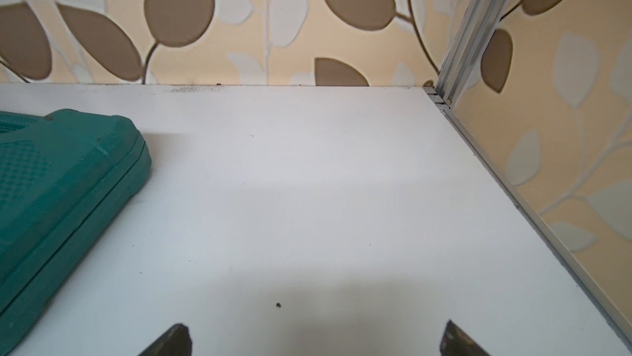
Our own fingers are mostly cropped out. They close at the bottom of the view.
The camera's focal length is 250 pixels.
Could you work out how far sideways the hand needs to shift to line up with the green case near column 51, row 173, in millimeters? Left by 184mm
up/down in my cam frame to face the green case Up
By how much should the gripper move forward to bring its tips level with the green case, in millimeters? 95mm
